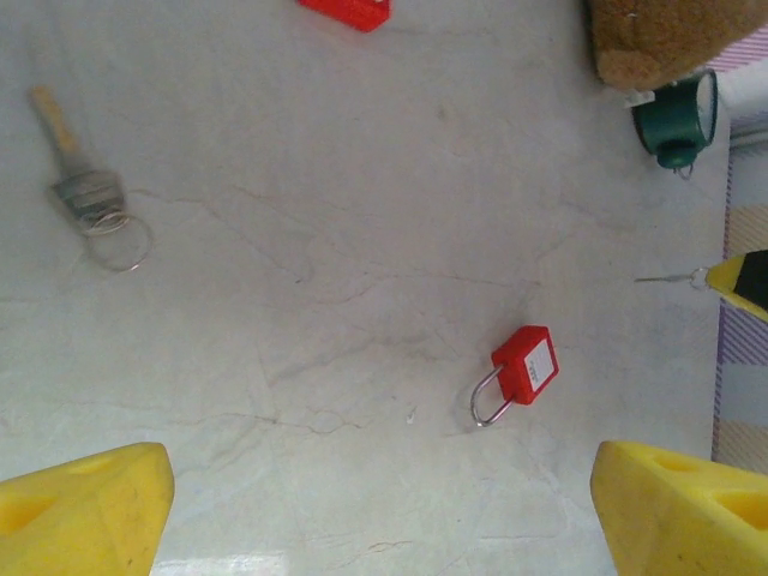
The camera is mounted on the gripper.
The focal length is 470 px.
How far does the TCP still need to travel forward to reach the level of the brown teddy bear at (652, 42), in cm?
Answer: 35.3
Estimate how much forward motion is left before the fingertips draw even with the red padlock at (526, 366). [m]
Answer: 0.193
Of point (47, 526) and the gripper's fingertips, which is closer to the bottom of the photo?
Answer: point (47, 526)
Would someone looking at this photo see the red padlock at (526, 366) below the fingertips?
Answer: no
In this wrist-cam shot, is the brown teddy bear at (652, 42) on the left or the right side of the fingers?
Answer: right
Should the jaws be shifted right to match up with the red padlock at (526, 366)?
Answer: yes
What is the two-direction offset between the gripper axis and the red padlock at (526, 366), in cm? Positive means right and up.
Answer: (9.9, -11.2)
